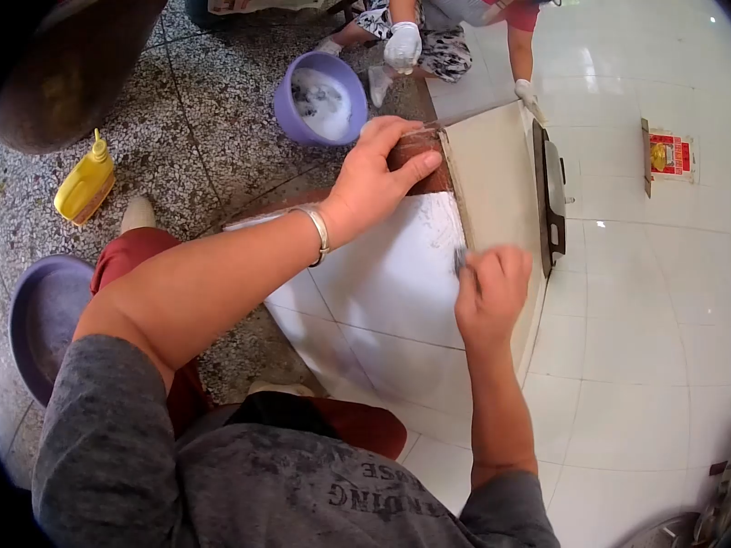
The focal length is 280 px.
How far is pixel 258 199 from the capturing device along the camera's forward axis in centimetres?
78.5

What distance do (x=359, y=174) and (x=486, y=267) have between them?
14.8cm

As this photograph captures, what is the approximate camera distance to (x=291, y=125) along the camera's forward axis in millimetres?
768

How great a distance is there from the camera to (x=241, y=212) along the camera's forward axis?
0.740 meters

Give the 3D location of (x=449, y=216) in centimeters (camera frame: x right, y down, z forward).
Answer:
(9.0, -6.2, 28.9)

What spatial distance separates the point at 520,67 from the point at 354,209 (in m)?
0.968

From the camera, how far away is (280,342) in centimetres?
86.6

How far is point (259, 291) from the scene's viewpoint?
0.211 metres

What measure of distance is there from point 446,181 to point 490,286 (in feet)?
0.374

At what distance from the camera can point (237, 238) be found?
20.0cm

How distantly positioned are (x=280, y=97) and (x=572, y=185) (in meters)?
1.576

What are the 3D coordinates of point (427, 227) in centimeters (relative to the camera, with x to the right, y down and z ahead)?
(7.1, -5.4, 31.8)

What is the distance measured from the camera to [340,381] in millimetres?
836

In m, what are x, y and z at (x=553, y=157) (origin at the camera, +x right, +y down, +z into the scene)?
(0.708, -0.451, 0.831)

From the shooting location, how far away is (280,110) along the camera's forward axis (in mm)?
740

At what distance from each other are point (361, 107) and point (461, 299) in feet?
2.901

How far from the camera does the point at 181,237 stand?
594mm

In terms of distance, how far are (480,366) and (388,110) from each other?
1316 mm
